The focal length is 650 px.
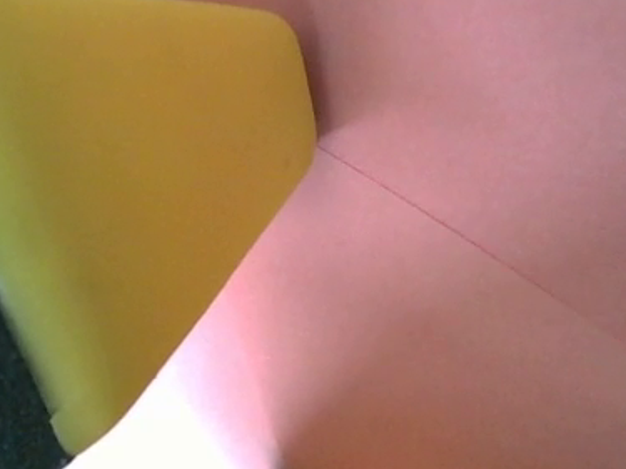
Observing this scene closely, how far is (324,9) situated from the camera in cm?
6.7

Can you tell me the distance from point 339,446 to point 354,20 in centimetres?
5.1

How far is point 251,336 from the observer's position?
0.086 meters

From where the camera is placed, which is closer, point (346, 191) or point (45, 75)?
point (45, 75)

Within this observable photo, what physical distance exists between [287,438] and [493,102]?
0.052 meters

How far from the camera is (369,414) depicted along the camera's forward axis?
0.255 ft

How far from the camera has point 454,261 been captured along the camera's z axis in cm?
6.6

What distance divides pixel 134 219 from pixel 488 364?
0.130ft

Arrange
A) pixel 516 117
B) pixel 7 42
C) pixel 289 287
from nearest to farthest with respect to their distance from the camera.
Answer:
1. pixel 7 42
2. pixel 516 117
3. pixel 289 287

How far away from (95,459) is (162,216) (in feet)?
0.292

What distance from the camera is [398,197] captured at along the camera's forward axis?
0.223 feet

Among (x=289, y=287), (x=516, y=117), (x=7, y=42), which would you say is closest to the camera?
(x=7, y=42)

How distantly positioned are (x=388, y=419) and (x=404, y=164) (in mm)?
30

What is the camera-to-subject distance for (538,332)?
0.063m

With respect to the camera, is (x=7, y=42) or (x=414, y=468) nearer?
(x=7, y=42)

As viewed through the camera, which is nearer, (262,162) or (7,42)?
(7,42)

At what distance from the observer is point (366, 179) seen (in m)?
0.069

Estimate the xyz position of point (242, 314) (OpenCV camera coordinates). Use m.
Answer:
(-0.009, 0.011, 0.086)

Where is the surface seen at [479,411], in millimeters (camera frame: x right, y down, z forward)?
(18, 19, 69)

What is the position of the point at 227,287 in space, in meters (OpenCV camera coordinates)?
(-0.011, 0.007, 0.086)

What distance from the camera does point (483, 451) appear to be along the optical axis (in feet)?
0.230

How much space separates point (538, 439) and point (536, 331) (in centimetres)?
1.2

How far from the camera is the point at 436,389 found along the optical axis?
0.072 meters
